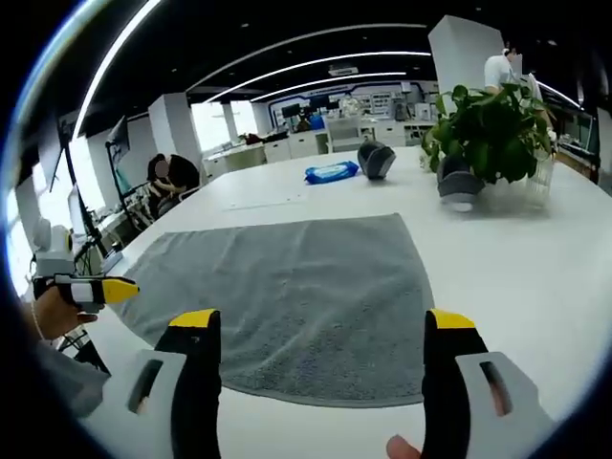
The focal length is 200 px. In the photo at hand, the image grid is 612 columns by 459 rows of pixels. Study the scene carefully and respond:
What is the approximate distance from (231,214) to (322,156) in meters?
0.626

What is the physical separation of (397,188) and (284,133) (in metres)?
2.827

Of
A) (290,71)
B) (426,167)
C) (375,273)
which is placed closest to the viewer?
(375,273)

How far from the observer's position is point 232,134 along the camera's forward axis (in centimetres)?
571.7

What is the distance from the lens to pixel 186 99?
11.898ft

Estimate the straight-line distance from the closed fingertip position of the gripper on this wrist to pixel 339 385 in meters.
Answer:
0.098

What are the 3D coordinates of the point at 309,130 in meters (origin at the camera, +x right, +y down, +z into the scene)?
(-0.139, -1.709, 3.460)

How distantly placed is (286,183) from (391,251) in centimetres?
51.1

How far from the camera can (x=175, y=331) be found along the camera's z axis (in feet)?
0.226

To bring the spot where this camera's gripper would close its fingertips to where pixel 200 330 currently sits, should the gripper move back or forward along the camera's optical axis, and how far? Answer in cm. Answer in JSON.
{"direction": "back", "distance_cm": 5.4}

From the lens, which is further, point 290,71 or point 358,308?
point 290,71

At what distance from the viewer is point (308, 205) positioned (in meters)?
0.503

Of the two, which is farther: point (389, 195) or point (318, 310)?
point (389, 195)

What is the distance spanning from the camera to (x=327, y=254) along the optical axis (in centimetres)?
32.0

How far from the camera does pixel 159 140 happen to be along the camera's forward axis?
3.397 metres

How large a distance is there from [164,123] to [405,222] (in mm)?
5106

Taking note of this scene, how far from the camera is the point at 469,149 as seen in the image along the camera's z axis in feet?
1.088

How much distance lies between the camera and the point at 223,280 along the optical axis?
12.04 inches

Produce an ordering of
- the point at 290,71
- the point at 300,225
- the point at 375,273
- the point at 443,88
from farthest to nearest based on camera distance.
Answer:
the point at 290,71 → the point at 443,88 → the point at 300,225 → the point at 375,273

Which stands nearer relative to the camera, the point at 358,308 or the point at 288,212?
the point at 358,308

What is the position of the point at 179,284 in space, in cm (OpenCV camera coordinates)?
(-26.4, 11.8, 31.0)

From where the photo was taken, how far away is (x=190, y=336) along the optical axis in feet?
0.226

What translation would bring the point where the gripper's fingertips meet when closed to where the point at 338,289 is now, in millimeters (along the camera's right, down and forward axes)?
(18, 31, 125)

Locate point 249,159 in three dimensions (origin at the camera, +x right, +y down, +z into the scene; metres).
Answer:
(-1.272, -1.201, 3.520)

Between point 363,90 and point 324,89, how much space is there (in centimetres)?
128.1

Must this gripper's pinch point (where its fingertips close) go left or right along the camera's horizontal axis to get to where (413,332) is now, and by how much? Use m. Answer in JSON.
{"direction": "right", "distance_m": 0.091}

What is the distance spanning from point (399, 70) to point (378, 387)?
22.898 ft
